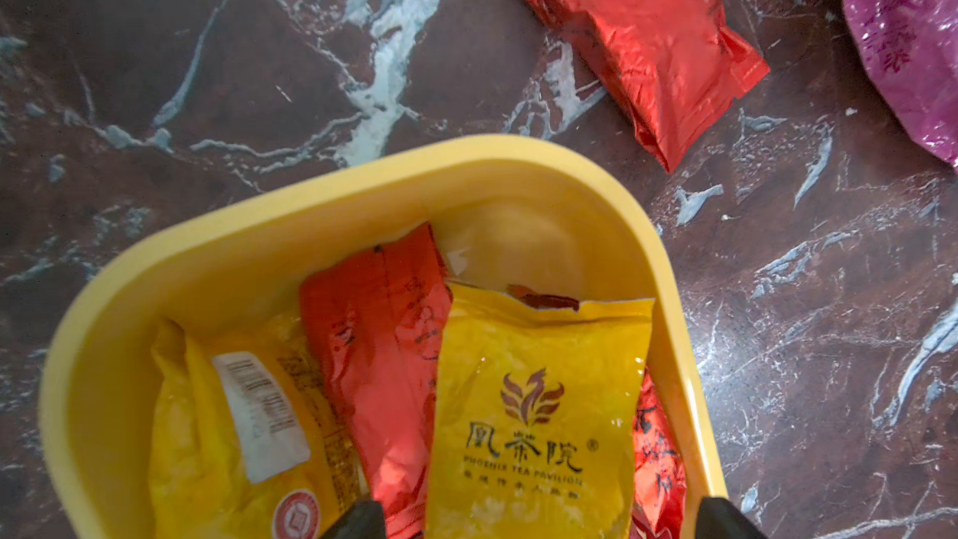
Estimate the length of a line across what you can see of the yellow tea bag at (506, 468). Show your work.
Physical size ~ 5.1 cm
Edge pixels: (431, 461), (633, 481)
Size in the image = sqrt((633 - 431)**2 + (481 - 461)**2) = 203 px
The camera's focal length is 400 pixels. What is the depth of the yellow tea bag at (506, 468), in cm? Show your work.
Distance from the camera = focal length * physical size / size in the image = 400 * 5.1 / 203 = 10.0 cm
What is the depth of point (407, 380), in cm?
13.1
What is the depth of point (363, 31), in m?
0.154
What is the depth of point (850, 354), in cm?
19.9
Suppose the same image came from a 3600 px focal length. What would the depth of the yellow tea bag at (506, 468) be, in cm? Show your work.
Distance from the camera = focal length * physical size / size in the image = 3600 * 5.1 / 203 = 90.4 cm
